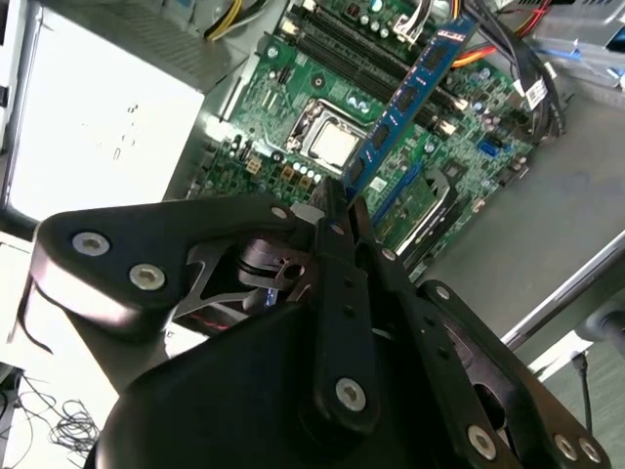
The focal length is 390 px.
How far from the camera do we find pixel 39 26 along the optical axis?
17.1cm

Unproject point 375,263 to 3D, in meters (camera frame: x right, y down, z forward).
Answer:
(0.020, 0.010, 0.123)

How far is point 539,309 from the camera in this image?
24.4cm

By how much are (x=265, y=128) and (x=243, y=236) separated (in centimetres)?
25.1

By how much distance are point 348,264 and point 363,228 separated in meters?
0.040

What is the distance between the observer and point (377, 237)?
1.156ft

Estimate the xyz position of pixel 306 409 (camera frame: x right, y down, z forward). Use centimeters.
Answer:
(-0.1, 3.0, 6.4)

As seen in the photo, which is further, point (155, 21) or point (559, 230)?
point (559, 230)

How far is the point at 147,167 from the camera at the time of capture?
0.676 ft

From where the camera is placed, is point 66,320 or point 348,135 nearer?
point 66,320

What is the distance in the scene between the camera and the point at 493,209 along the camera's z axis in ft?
1.177

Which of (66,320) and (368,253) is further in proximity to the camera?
(368,253)

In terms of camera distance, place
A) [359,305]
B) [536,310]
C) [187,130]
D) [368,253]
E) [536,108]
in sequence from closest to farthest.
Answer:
1. [359,305]
2. [368,253]
3. [187,130]
4. [536,310]
5. [536,108]

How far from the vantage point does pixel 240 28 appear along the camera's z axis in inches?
12.05

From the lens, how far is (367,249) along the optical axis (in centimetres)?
13.0

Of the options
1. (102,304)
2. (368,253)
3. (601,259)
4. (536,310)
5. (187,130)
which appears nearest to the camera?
(102,304)

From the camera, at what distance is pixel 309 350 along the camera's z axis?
0.247ft

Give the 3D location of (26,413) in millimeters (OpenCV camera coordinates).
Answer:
(-1243, 797, 1673)

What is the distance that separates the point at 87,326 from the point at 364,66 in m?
0.290

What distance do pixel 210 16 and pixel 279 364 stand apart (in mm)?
309

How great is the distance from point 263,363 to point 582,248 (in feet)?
0.890

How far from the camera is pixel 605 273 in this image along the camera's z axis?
0.737ft

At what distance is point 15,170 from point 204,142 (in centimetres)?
13.0
